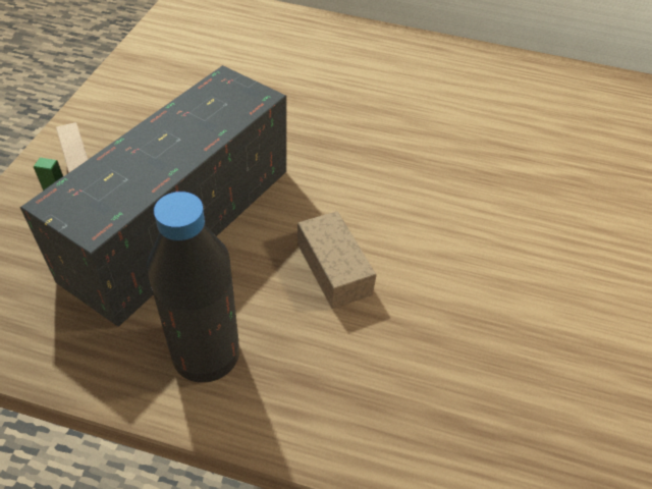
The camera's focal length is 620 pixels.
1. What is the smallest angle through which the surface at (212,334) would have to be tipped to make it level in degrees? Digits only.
90
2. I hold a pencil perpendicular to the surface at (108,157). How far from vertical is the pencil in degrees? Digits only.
0
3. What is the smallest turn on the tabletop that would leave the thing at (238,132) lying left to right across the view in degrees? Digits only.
56
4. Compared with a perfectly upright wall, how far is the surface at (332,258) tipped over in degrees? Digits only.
90
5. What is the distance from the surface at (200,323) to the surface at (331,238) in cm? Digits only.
17.2
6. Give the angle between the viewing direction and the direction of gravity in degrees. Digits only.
40
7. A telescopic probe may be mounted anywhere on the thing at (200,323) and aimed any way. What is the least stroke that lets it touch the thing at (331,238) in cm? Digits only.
8.8
